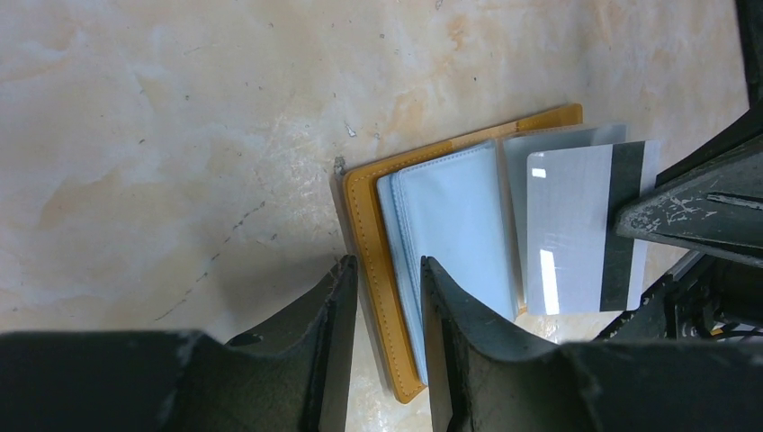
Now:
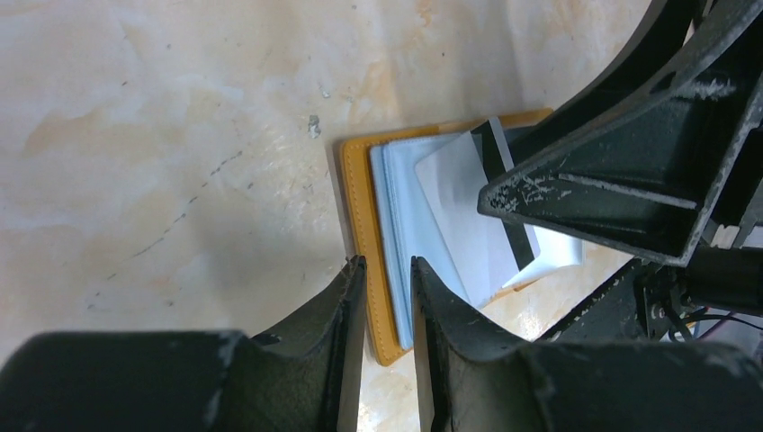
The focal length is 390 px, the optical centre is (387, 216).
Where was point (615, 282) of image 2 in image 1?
[645, 301]
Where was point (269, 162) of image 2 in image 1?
[293, 210]
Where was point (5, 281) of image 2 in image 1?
hidden
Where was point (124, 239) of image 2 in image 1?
[145, 304]
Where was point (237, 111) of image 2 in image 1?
[260, 159]
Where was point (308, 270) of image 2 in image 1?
hidden
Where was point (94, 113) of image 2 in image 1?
[111, 176]
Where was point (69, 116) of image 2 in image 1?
[86, 181]
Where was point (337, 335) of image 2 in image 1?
on the gripper
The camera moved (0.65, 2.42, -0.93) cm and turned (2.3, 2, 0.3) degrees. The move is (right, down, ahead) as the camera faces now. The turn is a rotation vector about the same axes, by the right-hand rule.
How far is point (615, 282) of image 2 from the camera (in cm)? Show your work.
Match in image 1: (645, 301)
Lens distortion: small
With the camera's turn undone = (645, 301) rotated by (-2.3, -2, -0.3) degrees = (629, 314)
Disparity in y = 314 - 282 = 32 px
Pixels from centre = 314 - 216 = 98 px
Depth = (focal length × move down - pixels from centre × move ahead) / disparity = (390 × 2.42 - 98 × (-0.93)) / 32 = (943.8 - (-91.14)) / 32 = 1034.94 / 32 = 32.3 cm
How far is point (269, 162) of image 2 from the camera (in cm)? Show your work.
Match in image 1: (293, 210)
Lens distortion: small
With the camera's turn undone = (293, 210) rotated by (-2.3, -2, -0.3) degrees = (278, 226)
Disparity in y = 226 - 162 = 64 px
Pixels from centre = 226 - 216 = 10 px
Depth = (focal length × move down - pixels from centre × move ahead) / disparity = (390 × 2.42 - 10 × (-0.93)) / 64 = (943.8 - (-9.3)) / 64 = 953.1 / 64 = 14.9 cm
